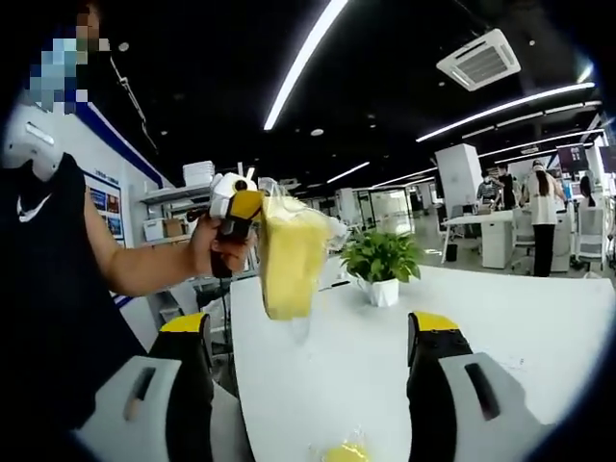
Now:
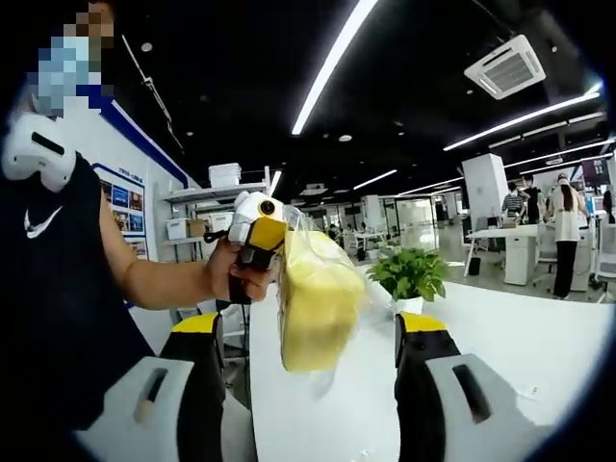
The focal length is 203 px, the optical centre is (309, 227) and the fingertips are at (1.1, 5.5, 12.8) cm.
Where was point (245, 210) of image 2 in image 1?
[222, 190]
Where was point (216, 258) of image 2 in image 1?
[197, 235]
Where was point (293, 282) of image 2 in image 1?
[270, 225]
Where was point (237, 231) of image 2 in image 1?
[217, 206]
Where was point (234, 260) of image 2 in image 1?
[214, 236]
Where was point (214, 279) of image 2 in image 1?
[196, 257]
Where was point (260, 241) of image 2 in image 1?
[239, 211]
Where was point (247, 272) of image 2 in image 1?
[227, 246]
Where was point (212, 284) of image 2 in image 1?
[194, 262]
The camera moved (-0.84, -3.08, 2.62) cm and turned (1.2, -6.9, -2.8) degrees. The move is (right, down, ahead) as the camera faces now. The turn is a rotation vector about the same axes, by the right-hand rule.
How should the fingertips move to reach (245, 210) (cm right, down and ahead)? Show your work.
In image 1: (222, 190)
Lens distortion: too large to triangulate
Estimated depth ≈ 27.4 cm
Right of the camera ≈ -8.9 cm
Down from the camera ≈ -2.3 cm
From the fingertips = (right, down, depth) - fingertips = (-8.9, -2.3, 27.4) - (1.1, 5.5, 12.8) = (-10.0, -7.8, 14.6) cm
Between the fingers? no
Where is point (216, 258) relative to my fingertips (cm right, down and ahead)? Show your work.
In image 1: (197, 235)
Lens distortion: too large to triangulate
Estimated depth ≈ 26.7 cm
Right of the camera ≈ -13.4 cm
Down from the camera ≈ 4.5 cm
From the fingertips = (right, down, depth) - fingertips = (-13.4, 4.5, 26.7) - (1.1, 5.5, 12.8) = (-14.5, -1.0, 13.9) cm
Between the fingers? no
